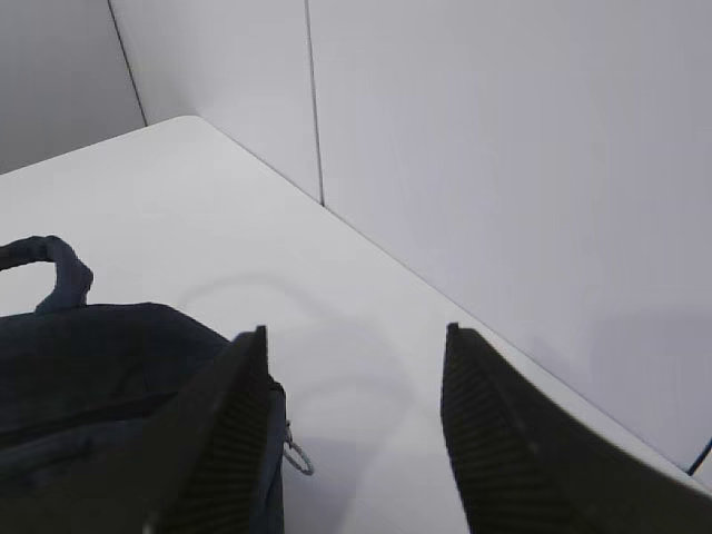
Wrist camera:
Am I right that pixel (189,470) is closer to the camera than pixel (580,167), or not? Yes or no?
Yes

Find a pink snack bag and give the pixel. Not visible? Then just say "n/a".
n/a

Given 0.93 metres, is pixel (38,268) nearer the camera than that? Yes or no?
Yes

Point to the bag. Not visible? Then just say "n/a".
(101,388)

